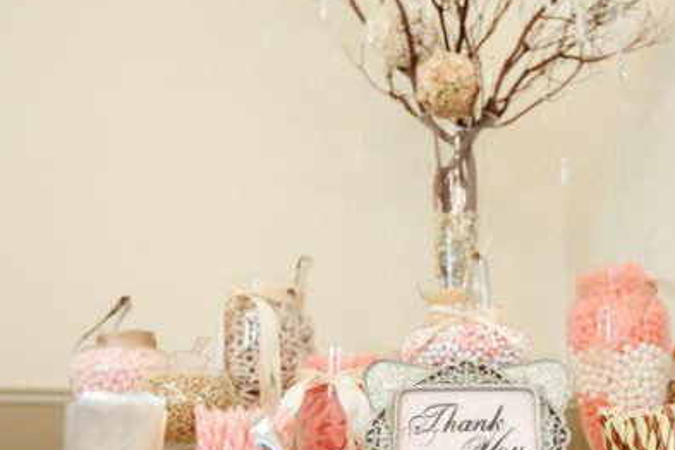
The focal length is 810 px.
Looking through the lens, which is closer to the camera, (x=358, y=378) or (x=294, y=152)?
(x=358, y=378)

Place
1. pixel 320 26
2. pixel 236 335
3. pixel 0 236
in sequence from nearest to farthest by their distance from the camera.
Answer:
pixel 236 335 < pixel 0 236 < pixel 320 26

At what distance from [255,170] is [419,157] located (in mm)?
504

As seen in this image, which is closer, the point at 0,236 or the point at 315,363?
the point at 315,363

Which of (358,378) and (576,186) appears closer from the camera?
(358,378)

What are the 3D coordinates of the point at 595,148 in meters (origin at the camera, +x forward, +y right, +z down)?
(2.26, 0.73, -0.22)

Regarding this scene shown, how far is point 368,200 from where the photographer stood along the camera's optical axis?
2275mm

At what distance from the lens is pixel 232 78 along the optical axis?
220cm

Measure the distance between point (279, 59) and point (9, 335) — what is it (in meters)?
0.97

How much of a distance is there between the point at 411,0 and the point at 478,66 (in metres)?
0.26

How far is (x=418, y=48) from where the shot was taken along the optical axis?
184 cm

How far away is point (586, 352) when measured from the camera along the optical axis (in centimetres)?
121

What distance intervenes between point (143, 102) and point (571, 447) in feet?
4.56

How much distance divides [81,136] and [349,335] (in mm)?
805

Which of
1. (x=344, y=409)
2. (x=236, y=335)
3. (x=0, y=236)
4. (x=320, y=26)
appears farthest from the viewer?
(x=320, y=26)

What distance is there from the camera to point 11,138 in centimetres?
196

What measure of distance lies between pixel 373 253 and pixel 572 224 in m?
0.63

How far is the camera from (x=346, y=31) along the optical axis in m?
2.37

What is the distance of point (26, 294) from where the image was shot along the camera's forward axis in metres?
1.90

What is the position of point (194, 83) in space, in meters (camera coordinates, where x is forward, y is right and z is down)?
(2.15, -0.35, -0.35)

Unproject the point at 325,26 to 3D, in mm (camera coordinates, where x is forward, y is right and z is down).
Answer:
(2346, -27, -549)

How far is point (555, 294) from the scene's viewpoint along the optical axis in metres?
2.39

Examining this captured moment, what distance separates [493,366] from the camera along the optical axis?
100 centimetres
